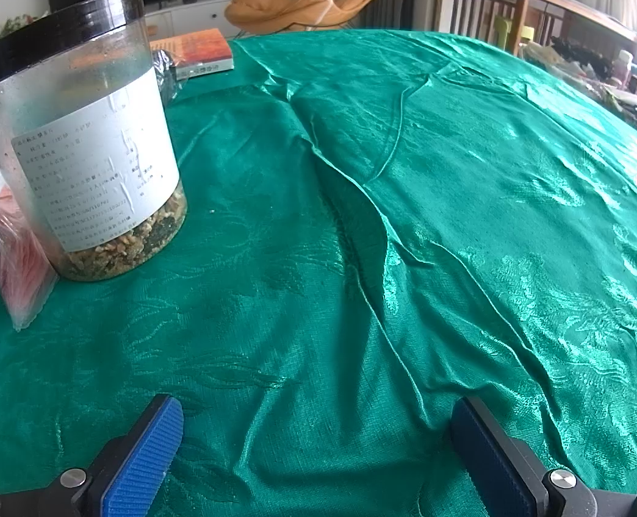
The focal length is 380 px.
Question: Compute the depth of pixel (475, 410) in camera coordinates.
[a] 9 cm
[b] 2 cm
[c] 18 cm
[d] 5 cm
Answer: a

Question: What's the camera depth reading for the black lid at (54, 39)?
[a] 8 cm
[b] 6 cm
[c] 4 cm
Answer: a

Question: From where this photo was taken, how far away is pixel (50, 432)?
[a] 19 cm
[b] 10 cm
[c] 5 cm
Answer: b

